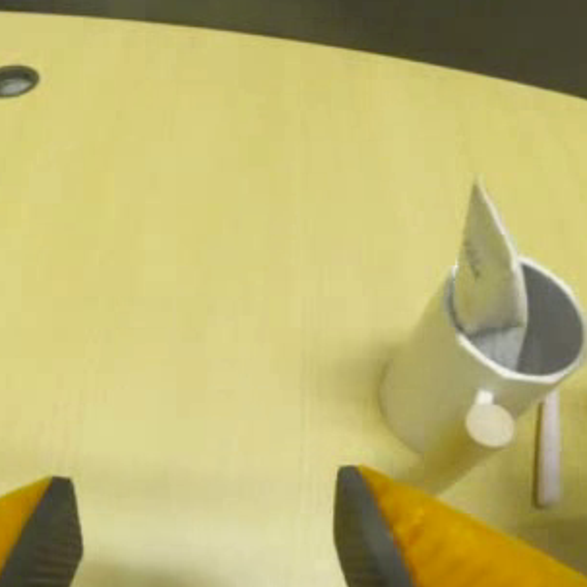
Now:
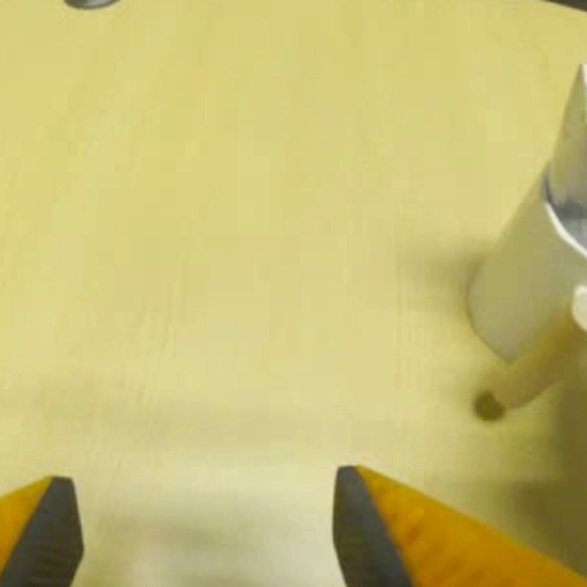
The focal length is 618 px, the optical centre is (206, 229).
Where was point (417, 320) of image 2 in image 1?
[330, 412]
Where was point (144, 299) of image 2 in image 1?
[54, 396]
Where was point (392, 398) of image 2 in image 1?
[304, 491]
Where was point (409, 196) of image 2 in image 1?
[324, 284]
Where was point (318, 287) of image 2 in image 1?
[229, 382]
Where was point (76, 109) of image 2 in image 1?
out of view
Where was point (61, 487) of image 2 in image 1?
on the gripper
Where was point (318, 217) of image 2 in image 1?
[230, 309]
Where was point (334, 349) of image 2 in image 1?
[245, 445]
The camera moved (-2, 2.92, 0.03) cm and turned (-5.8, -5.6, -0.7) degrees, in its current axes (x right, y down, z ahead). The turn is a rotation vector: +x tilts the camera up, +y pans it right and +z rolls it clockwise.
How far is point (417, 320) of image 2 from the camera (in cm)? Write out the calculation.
Match in image 1: (330, 412)
Lens distortion: too large to triangulate
Depth by eye: about 37.0 cm
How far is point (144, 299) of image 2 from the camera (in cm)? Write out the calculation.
Match in image 1: (54, 396)
Lens distortion: too large to triangulate
Depth by eye: about 37.4 cm
